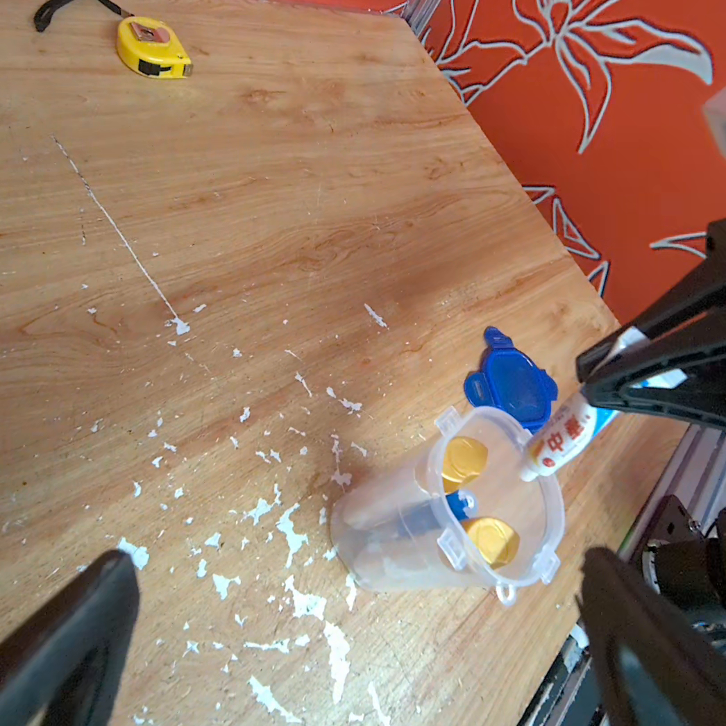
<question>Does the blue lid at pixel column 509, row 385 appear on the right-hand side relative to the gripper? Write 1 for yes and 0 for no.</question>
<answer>1</answer>
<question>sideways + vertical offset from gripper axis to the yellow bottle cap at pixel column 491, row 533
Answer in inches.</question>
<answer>The gripper should go 2.8 in to the right and 4.8 in down.</answer>
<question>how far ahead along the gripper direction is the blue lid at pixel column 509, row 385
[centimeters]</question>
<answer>Approx. 32.6 cm.</answer>
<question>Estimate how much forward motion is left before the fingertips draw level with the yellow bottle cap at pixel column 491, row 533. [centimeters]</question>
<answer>About 10.6 cm along the axis.</answer>
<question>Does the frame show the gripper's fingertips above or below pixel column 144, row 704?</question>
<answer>In the frame, the gripper's fingertips are above pixel column 144, row 704.</answer>
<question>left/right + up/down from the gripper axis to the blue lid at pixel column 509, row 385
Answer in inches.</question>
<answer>The in-plane displacement from the gripper axis to the blue lid at pixel column 509, row 385 amounts to 6.1 in to the right and 7.5 in down.</answer>
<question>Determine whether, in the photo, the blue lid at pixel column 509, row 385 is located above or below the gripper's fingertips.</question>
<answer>In the photo, the blue lid at pixel column 509, row 385 is above the gripper's fingertips.</answer>
